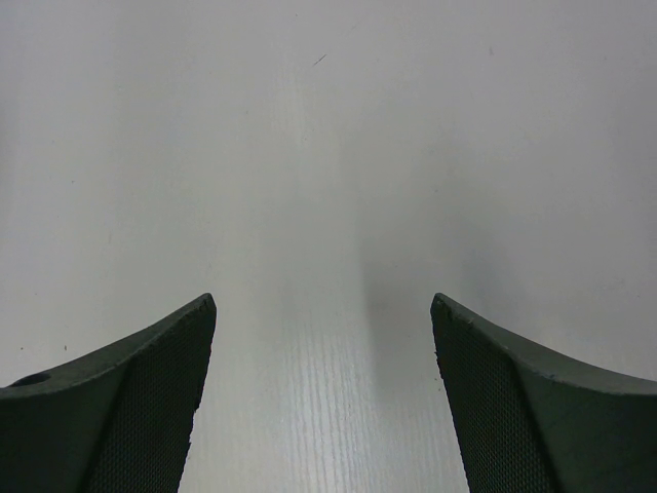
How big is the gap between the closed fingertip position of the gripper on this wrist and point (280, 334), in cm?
9.9

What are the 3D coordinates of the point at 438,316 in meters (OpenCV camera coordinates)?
(0.039, 0.024, 0.140)

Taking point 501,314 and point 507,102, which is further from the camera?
point 507,102

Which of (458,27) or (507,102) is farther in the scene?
(458,27)

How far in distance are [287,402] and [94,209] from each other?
0.22 m

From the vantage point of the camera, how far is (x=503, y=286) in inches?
8.02

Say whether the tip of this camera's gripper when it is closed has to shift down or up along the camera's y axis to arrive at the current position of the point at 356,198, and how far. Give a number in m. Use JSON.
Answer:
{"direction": "up", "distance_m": 0.050}

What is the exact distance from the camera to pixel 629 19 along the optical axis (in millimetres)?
211

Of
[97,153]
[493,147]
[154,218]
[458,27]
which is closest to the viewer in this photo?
[493,147]

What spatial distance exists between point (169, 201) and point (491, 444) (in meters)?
0.26

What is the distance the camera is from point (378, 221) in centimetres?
23.4

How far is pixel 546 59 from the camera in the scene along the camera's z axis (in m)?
0.22

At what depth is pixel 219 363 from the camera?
0.25 meters

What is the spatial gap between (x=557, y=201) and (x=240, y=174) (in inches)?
7.59

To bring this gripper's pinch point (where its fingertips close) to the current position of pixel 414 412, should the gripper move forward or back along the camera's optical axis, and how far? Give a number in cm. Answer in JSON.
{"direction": "forward", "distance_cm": 5.6}

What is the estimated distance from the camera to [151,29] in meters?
0.34

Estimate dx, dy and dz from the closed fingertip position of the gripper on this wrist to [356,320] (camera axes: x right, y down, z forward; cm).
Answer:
(1.9, 2.0, 7.7)

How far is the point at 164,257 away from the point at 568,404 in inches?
10.50

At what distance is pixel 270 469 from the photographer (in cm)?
22.4

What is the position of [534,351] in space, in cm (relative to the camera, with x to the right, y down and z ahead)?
(4.7, 2.4, 9.0)

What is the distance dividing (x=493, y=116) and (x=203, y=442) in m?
0.26

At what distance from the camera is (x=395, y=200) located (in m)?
0.23

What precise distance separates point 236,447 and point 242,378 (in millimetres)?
39

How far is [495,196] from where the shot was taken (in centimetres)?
21.5

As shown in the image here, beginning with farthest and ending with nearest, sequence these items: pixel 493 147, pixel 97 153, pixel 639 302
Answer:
pixel 97 153, pixel 493 147, pixel 639 302

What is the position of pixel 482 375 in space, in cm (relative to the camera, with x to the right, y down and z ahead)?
(3.9, 3.2, 10.0)

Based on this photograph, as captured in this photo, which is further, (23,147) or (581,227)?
(23,147)
